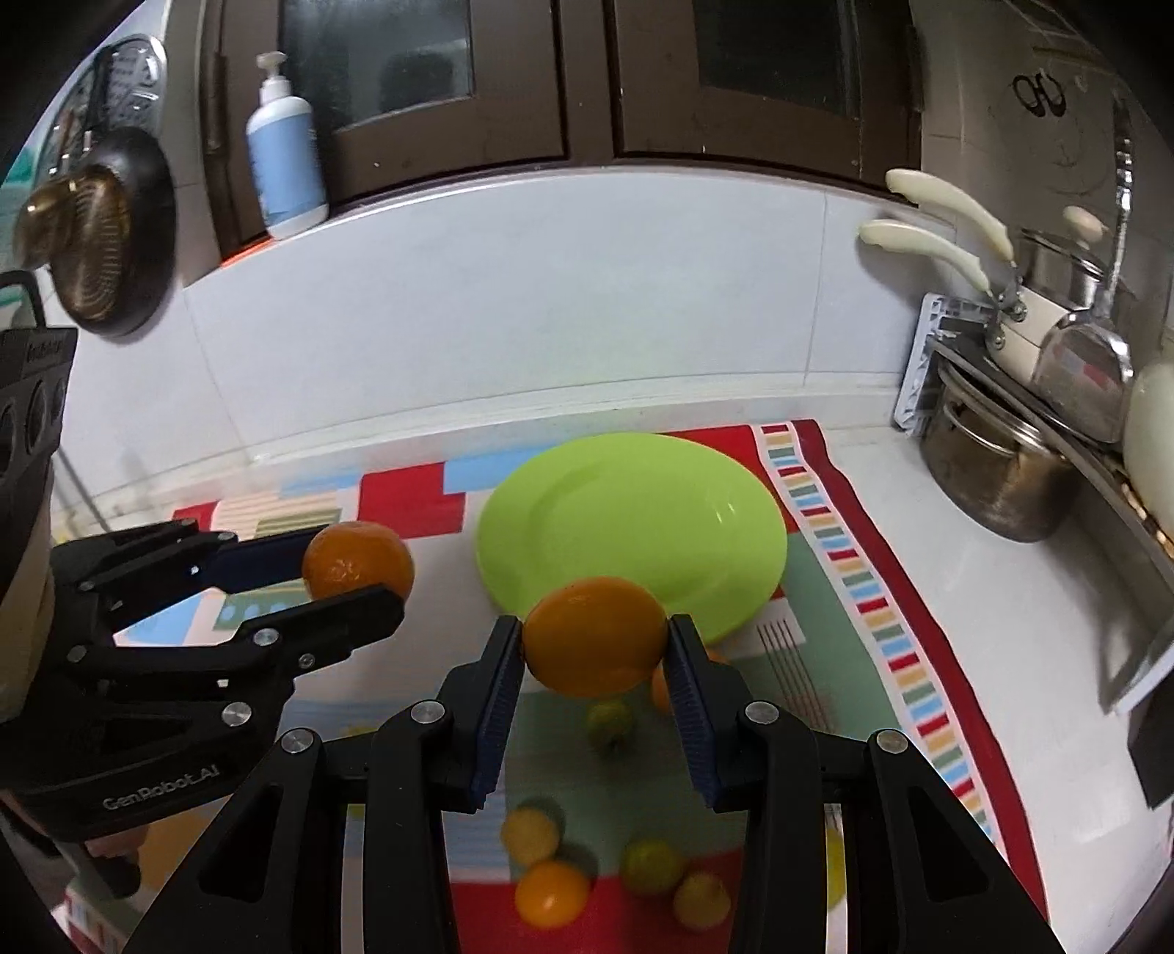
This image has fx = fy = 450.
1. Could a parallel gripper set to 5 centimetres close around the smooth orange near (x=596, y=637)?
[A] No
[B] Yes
[B]
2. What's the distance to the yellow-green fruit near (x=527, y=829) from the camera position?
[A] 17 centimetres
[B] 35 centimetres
[A]
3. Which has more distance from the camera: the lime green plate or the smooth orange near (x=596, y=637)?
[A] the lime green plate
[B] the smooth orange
[A]
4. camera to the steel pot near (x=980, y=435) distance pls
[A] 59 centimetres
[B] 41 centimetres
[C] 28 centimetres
[C]
